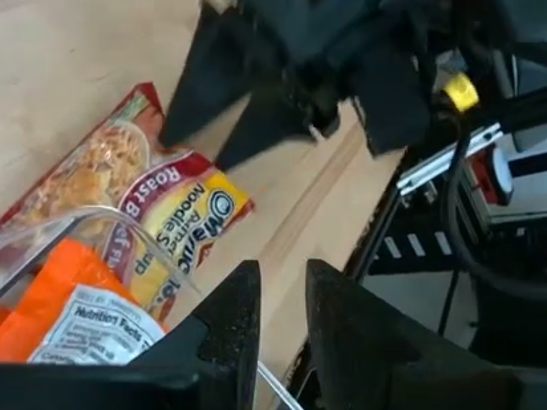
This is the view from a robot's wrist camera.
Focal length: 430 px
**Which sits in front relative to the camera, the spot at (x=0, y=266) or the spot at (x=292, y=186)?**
the spot at (x=0, y=266)

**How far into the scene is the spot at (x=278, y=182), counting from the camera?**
About 39.7cm from the camera.

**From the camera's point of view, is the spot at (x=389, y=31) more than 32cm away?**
no

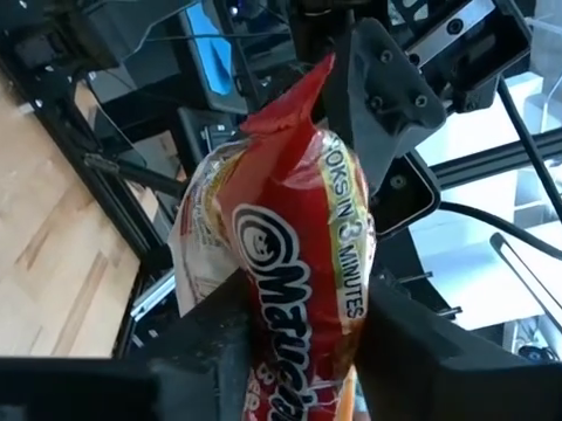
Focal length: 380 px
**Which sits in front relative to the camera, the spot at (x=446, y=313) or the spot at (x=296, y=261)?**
the spot at (x=296, y=261)

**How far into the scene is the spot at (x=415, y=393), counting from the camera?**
About 6.6cm from the camera.

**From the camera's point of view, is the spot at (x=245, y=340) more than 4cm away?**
yes

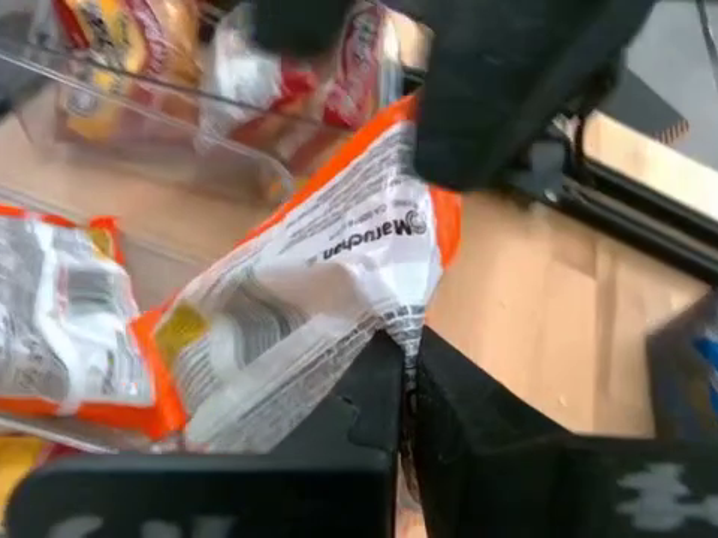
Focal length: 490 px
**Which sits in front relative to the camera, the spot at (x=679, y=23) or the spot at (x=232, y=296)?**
the spot at (x=232, y=296)

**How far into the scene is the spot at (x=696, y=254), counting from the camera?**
About 46.5cm from the camera.

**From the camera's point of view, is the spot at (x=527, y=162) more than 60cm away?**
no

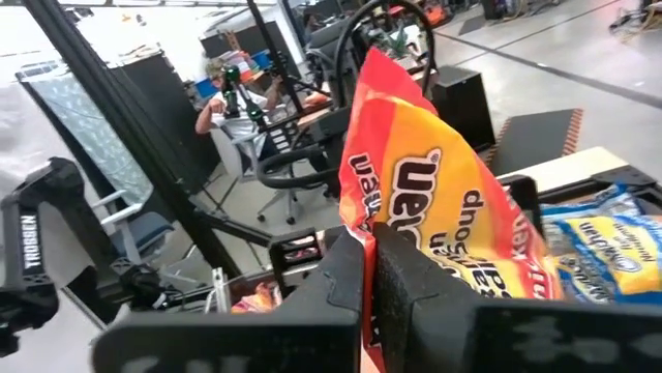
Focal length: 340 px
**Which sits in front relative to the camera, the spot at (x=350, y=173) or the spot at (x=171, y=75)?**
the spot at (x=350, y=173)

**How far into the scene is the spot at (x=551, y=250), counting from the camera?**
About 41.9cm from the camera.

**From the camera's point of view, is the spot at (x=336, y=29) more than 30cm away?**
yes

